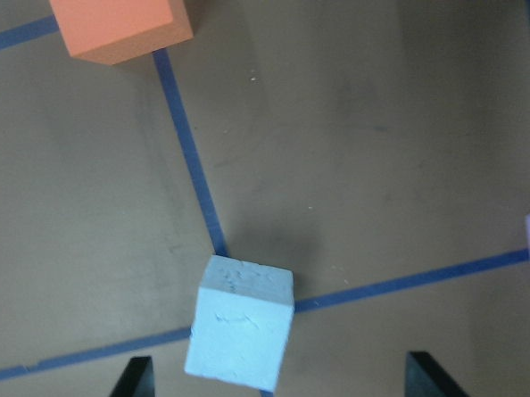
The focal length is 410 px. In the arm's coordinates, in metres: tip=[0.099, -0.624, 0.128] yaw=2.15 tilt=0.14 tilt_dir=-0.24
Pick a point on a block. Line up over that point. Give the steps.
Block: at (245, 299)
Spot straight below the gripper: (283, 262)
Offset right in the image ≈ -0.022 m
Offset up in the image ≈ -0.007 m
Image right, in the arm's axes = (cos(yaw), sin(yaw)) = (cos(2.15), sin(2.15)) = (-0.547, 0.837)
Image up, in the arm's axes = (-sin(yaw), cos(yaw)) = (-0.837, -0.547)
Move = offset right × image right + offset up × image up = -0.022 × (-0.547, 0.837) + (-0.007) × (-0.837, -0.547) = (0.018, -0.015) m
Goal = tip + move = (0.099, -0.624) + (0.018, -0.015) = (0.117, -0.639) m
Length of the move = √(0.018² + (-0.015)²) = 0.023 m
Lined up before the move (within 0.02 m)? 0.023 ≥ 0.02, so no
